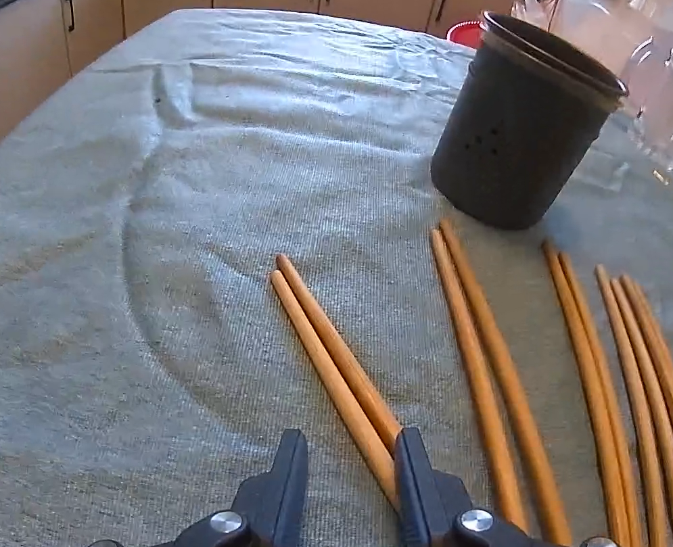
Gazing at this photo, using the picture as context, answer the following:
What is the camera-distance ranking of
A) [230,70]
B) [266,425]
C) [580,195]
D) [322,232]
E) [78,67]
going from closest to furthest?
[266,425]
[322,232]
[580,195]
[230,70]
[78,67]

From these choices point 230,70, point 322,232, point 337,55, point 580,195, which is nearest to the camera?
point 322,232

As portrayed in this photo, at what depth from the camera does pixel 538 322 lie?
17.6 centimetres

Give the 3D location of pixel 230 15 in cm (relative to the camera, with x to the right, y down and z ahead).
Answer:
(-12.8, -31.9, 42.5)

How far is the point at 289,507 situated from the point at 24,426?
0.346ft

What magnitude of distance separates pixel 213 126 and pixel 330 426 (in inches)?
7.64

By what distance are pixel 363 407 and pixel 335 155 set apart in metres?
0.151

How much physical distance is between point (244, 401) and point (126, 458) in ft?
0.147

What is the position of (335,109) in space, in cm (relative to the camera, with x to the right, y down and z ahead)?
(-0.1, -11.4, 27.4)

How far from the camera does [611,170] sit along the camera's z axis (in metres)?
0.312

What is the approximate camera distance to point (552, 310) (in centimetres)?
18.3

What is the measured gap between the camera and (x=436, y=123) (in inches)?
11.25

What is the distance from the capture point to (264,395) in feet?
0.441

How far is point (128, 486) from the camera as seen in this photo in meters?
0.105

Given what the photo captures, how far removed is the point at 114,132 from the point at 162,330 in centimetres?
15.9

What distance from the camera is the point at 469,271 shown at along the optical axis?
0.604 ft

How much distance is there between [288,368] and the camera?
0.468 ft

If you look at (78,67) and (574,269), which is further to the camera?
(78,67)

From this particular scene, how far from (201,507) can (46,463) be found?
0.187ft

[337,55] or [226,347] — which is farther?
[337,55]

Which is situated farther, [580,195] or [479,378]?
[580,195]

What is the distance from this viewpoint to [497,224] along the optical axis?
0.214m

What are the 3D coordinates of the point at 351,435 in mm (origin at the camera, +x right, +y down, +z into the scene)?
(5, 53, 129)
